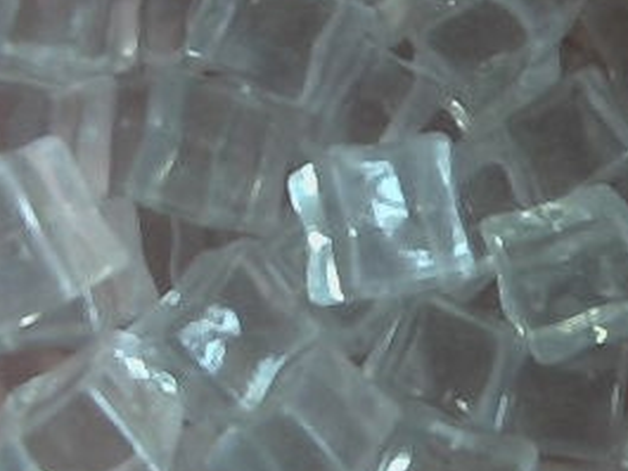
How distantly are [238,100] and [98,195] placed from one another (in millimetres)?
28

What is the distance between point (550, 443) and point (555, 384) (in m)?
0.011

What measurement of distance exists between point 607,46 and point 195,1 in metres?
0.079

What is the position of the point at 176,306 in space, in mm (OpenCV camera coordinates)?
(-23, 12, 187)

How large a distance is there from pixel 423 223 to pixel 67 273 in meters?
0.064

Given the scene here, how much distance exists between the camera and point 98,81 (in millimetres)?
178

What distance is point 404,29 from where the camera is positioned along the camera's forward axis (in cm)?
19.1

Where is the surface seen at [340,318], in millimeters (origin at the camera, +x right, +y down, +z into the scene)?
(5, 15, 197)

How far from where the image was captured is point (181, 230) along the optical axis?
0.620 feet

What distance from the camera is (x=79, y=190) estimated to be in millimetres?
165

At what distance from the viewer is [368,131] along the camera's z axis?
0.196m

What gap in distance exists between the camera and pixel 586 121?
202 mm

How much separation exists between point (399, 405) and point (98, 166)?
0.068 metres

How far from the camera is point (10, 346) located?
163mm

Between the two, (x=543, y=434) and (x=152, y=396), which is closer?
(x=152, y=396)

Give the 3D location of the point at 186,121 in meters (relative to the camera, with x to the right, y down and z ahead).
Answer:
(-0.021, -0.019, 0.185)

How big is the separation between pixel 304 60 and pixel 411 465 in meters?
0.074

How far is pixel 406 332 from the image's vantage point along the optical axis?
0.653ft

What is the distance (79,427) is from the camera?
0.571 ft
